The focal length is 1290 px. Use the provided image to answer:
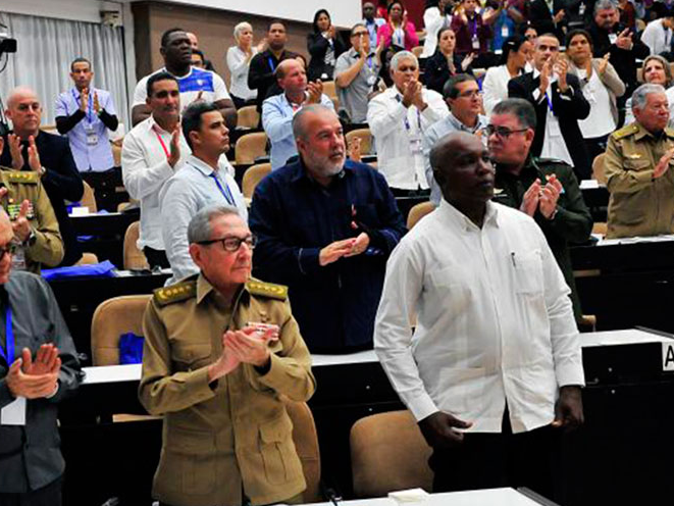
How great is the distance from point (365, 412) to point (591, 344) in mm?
859

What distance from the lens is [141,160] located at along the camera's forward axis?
6.29 metres

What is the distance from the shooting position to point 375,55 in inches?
538

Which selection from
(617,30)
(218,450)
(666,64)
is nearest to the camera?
(218,450)

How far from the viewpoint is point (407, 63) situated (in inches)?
322

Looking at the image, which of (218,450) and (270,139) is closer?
(218,450)

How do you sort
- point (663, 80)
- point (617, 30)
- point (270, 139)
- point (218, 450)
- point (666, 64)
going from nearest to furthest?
point (218, 450), point (270, 139), point (663, 80), point (666, 64), point (617, 30)

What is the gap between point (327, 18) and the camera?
48.5ft

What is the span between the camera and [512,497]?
3.51 metres

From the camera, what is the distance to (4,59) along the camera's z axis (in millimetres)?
13471

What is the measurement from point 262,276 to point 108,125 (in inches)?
218

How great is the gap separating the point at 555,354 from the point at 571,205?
109 centimetres

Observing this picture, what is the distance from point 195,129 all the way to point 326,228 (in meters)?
0.81

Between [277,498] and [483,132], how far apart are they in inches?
138

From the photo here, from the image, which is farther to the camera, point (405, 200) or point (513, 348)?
point (405, 200)

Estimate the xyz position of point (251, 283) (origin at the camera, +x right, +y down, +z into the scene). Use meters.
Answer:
(-0.25, 0.09, 3.79)

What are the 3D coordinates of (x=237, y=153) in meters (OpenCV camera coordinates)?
(-0.85, -0.85, 11.02)

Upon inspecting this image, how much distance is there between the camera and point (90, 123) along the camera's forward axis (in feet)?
33.2

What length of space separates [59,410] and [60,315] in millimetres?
703

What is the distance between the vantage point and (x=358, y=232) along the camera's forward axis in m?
4.73

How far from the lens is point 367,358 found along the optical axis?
15.0 ft

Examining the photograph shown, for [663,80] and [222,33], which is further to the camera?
[222,33]

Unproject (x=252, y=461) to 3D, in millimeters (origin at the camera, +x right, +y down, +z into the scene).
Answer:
(-241, 593, 3679)
